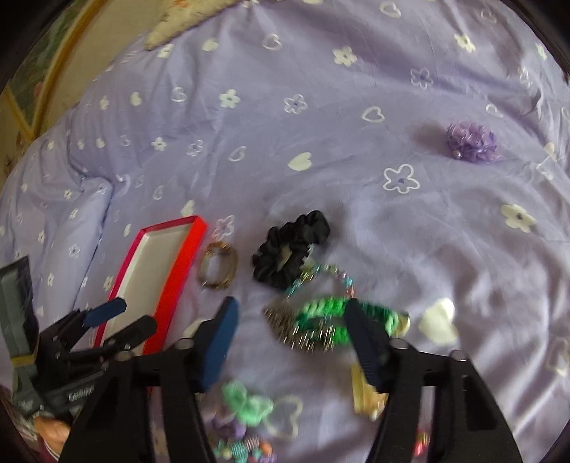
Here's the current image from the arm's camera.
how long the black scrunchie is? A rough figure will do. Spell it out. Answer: nine centimetres
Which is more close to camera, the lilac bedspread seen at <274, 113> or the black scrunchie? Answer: the black scrunchie
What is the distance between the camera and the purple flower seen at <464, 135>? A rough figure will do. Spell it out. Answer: eighteen centimetres
